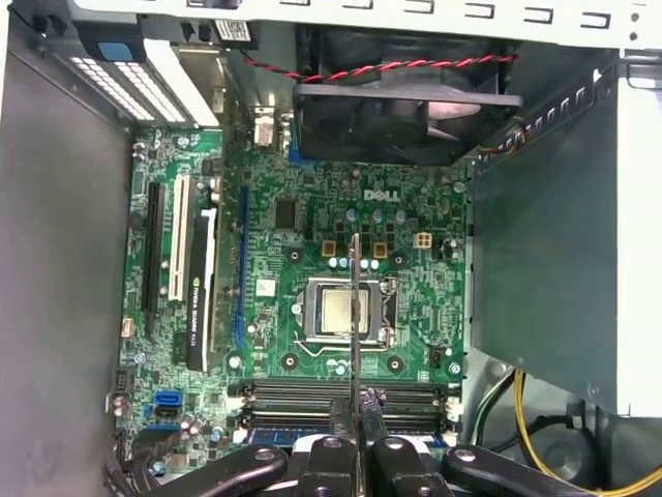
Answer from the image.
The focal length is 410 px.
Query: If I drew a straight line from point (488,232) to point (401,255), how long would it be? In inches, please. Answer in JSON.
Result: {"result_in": 2.4}
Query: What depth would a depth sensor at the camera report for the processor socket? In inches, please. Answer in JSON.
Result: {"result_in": 11.4}
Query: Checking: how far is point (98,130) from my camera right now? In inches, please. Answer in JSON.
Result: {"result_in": 10.0}
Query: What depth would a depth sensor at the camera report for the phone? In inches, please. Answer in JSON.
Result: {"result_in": null}
